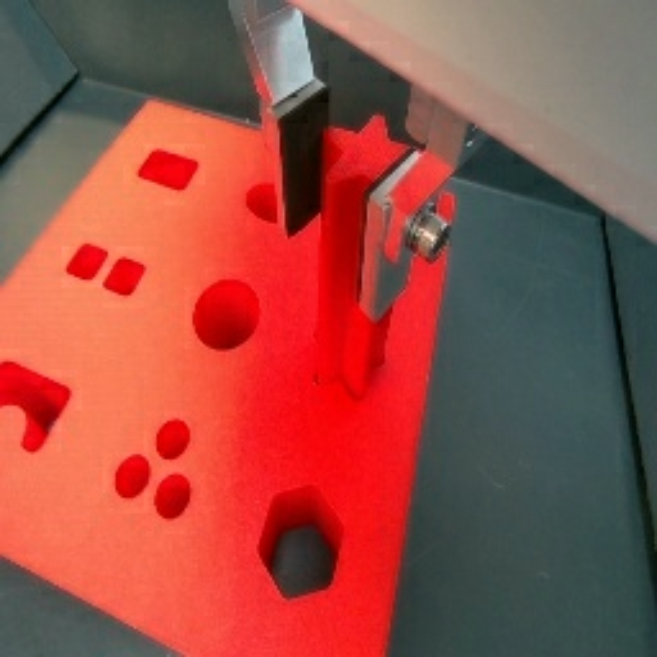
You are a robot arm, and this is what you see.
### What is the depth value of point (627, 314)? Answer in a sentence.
I'd estimate 11 inches.

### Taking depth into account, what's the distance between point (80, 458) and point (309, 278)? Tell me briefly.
Around 5 inches.

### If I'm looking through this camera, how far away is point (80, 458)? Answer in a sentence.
I'd say 7 inches.

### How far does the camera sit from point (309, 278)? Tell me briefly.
Close to 9 inches.

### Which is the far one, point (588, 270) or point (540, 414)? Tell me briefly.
Point (588, 270), by depth.

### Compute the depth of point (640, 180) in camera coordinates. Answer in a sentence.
Point (640, 180) sits about 2 inches away.

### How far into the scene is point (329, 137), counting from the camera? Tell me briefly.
Around 5 inches.

